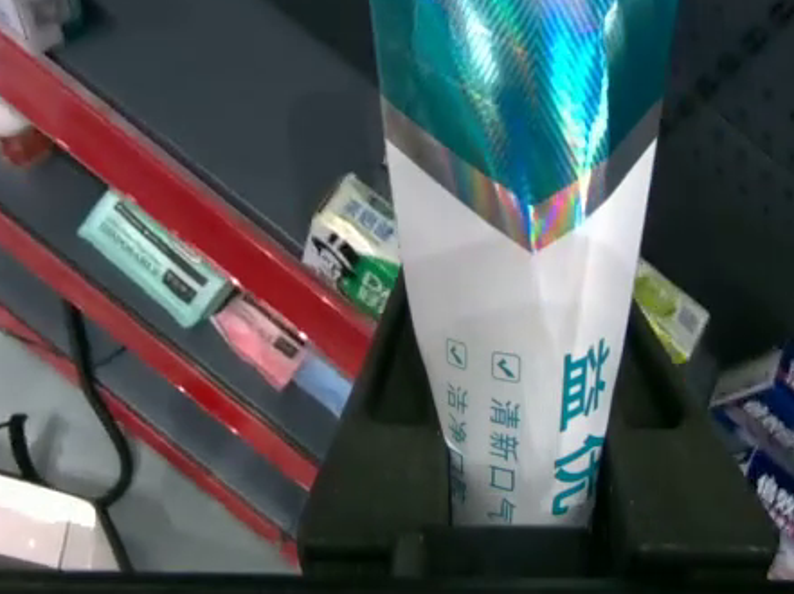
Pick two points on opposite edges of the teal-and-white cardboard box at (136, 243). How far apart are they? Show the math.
Physical size ≈ 17.7 cm
Edges: (95, 207), (213, 310)
Size in the image = sqrt((213 - 95)^2 + (310 - 207)^2) = 157 px
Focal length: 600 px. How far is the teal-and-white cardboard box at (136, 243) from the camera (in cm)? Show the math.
Distance from the camera = focal length * physical size / size in the image = 600 * 17.7 / 157 = 67.6 cm
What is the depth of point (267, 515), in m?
0.983
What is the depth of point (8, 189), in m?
0.688
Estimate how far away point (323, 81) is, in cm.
40.1
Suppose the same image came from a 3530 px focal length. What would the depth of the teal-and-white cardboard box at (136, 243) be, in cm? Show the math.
Distance from the camera = focal length * physical size / size in the image = 3530 * 17.7 / 157 = 398.0 cm
